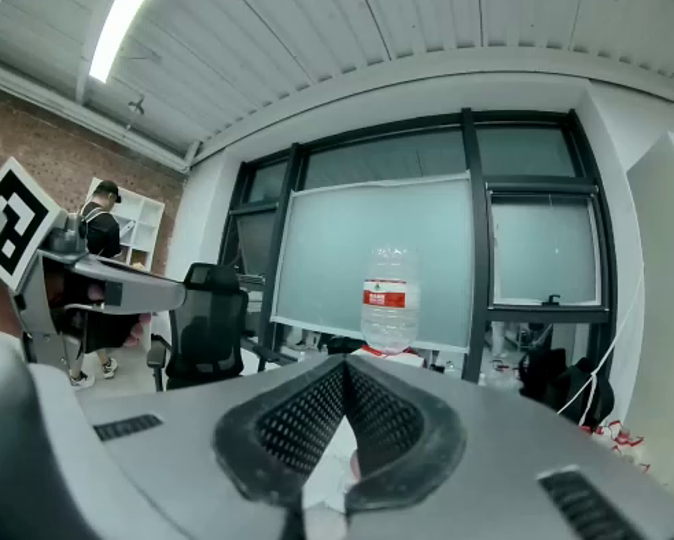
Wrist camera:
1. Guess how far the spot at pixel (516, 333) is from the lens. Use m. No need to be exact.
about 1.1 m
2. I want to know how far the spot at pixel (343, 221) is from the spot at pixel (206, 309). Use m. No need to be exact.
about 1.2 m
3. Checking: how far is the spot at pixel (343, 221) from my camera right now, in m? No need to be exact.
about 1.7 m
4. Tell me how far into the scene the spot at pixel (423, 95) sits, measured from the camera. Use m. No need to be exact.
about 1.2 m
